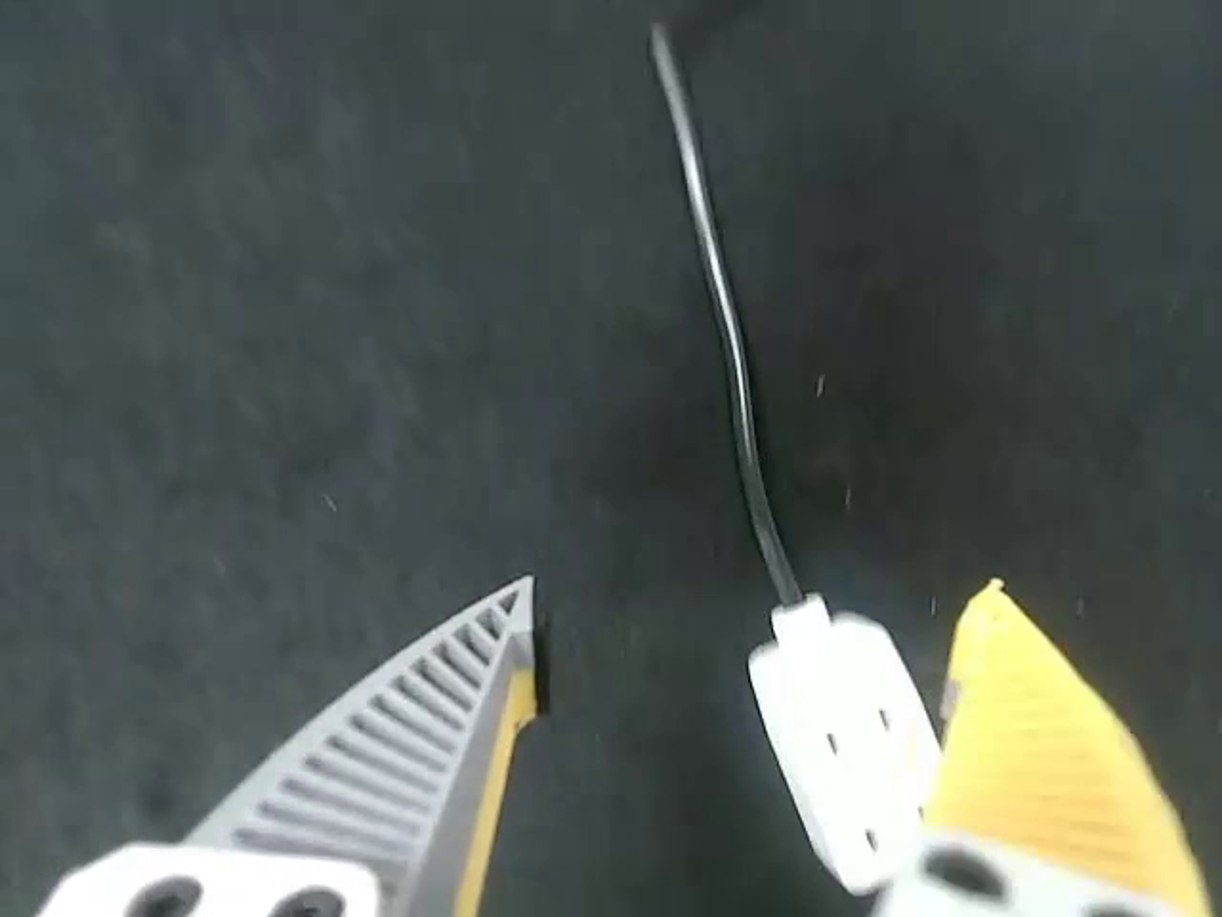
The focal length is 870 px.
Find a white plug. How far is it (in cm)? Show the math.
Position in the image: (846, 721)
Edges: (780, 767), (924, 710)
Size in the image = sqrt((924 - 780)**2 + (767 - 710)**2) = 155 px
Actual size ~ 3.2 cm
Distance = focal length * actual size / size in the image = 870 * 3.2 / 155 = 18.0 cm
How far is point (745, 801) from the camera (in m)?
0.191
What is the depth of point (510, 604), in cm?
11.8
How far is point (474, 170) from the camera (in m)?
0.183
